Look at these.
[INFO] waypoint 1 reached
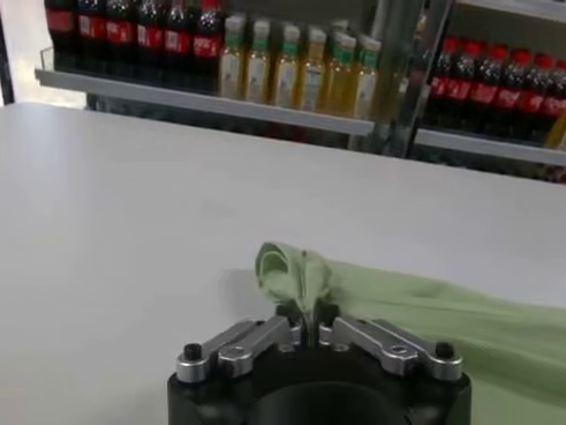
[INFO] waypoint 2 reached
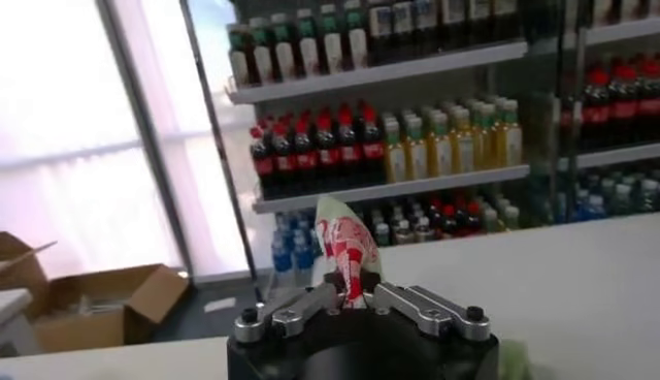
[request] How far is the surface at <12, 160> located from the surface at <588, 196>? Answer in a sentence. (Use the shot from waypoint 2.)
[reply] Taking depth into account, the surface at <12, 160> and the surface at <588, 196> are 264.4 centimetres apart.
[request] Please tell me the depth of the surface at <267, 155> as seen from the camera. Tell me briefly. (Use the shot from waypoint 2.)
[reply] The scene depth at the surface at <267, 155> is 109.7 centimetres.
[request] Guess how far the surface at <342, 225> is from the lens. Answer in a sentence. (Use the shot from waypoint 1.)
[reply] The range from the camera to the surface at <342, 225> is 35.0 centimetres.
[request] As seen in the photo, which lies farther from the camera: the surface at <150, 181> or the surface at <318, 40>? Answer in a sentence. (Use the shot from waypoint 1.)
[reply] Comparing how far the surface at <150, 181> and the surface at <318, 40> are from the camera, the farther is the surface at <318, 40>.
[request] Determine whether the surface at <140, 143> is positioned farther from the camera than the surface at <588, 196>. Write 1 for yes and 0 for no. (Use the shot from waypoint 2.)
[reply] 1
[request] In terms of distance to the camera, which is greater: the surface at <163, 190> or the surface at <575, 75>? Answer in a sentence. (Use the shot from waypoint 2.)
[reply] From the camera's viewpoint, the farther of the surface at <163, 190> and the surface at <575, 75> is the surface at <163, 190>.
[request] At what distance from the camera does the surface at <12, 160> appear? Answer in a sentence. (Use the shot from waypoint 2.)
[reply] The surface at <12, 160> appears at a camera distance of 179.7 centimetres.
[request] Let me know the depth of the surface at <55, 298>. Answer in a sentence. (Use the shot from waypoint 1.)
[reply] In camera coordinates, the surface at <55, 298> has a depth of 21.9 centimetres.
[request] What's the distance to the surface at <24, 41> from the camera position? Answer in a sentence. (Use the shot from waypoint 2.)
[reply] Along the camera's viewing axis, the surface at <24, 41> is 160.7 centimetres out.
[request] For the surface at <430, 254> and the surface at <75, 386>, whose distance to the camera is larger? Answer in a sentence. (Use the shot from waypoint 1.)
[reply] Depth comparison of the surface at <430, 254> and the surface at <75, 386>: the farther is the surface at <430, 254>.
